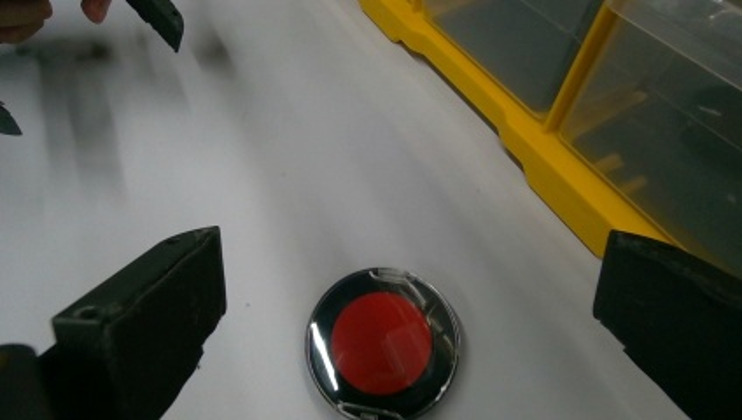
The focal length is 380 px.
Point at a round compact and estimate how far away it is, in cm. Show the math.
Pixel: (382, 329)
Opposite edges: (307, 343), (459, 343)
Size in the image = 459 - 307 = 152 px
Real size: about 6.2 cm
Distance from the camera = focal length * real size / size in the image = 380 * 6.2 / 152 = 15.5 cm
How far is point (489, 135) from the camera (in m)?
0.220
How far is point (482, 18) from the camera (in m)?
0.200
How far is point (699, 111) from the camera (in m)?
0.126
